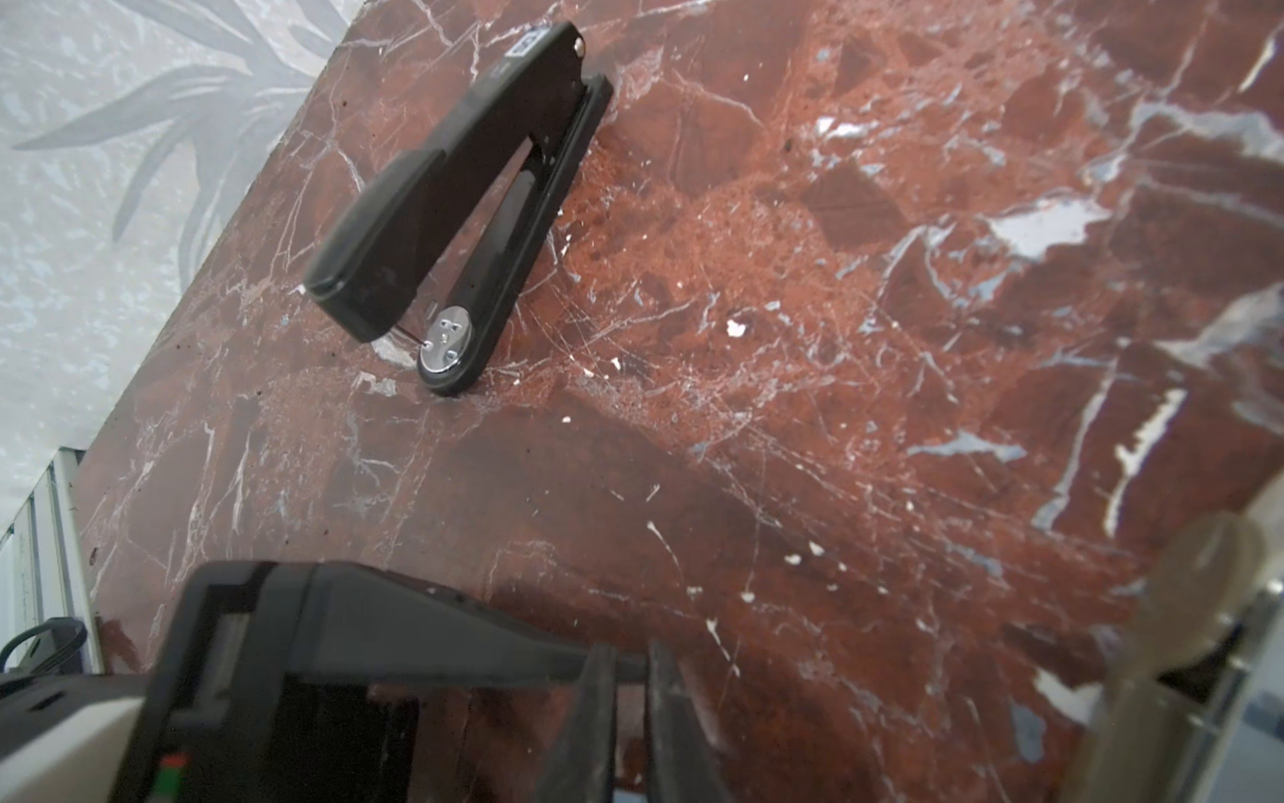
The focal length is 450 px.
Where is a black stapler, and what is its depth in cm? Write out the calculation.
Pixel: (532, 102)
Edge pixels: (384, 334), (582, 39)
Apparent span = sqrt((582 - 384)^2 + (334 - 39)^2) = 355 px
True span ≈ 14.2 cm
Depth = focal length * true span / apparent span = 450 * 14.2 / 355 = 18.0 cm
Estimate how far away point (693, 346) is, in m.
0.148
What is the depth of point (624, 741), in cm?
11.9
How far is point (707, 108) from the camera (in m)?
0.179
